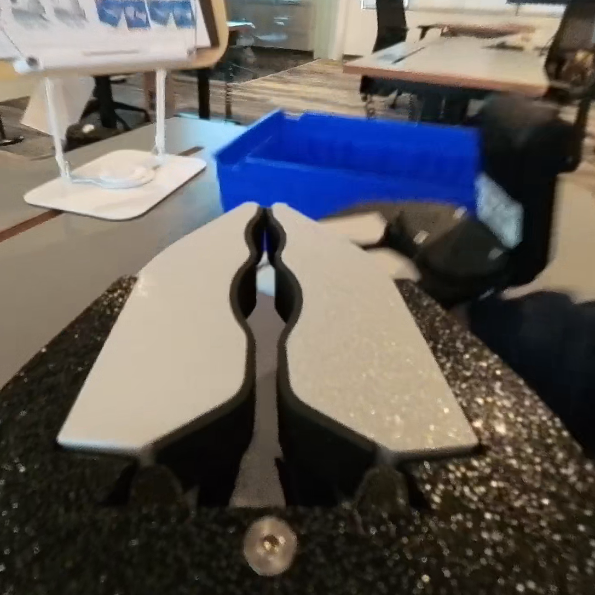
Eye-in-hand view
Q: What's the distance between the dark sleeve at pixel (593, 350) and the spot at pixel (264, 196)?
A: 27.4 cm
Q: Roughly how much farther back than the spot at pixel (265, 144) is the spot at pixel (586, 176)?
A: 241.8 cm
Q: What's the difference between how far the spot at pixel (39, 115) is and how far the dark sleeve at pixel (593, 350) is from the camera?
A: 211.2 cm
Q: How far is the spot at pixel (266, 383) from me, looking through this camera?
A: 32.1 cm
